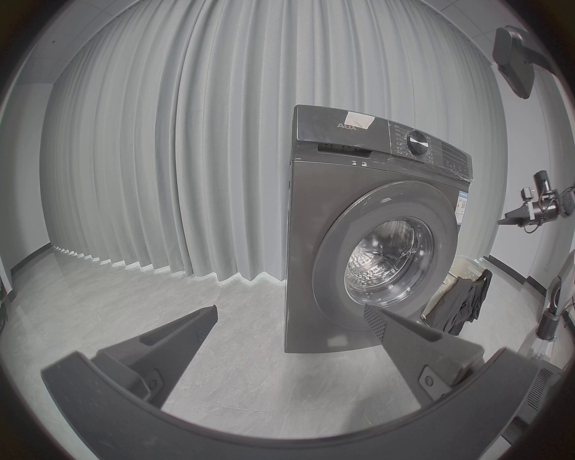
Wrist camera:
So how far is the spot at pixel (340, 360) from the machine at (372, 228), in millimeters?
About 589 mm

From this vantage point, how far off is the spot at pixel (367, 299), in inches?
About 18.1 in

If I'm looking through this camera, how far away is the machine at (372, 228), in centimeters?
About 34.4 cm

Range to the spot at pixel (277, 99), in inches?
About 26.3 in

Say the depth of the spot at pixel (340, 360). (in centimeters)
About 52.0 cm

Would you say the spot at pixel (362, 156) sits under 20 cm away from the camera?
No

